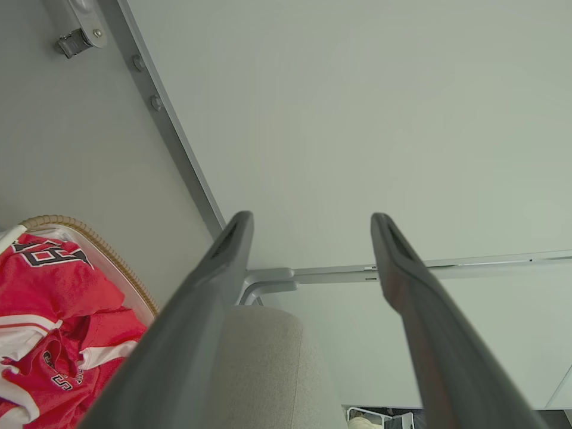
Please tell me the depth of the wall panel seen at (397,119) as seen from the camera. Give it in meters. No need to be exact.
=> 0.65 m
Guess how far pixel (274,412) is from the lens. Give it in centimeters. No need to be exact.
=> 54 cm
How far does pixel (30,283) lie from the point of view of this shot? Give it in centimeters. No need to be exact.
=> 36 cm
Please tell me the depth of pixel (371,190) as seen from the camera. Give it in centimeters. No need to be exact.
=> 76 cm
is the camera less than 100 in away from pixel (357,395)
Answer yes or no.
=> yes
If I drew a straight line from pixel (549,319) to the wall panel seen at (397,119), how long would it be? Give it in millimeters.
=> 796 mm
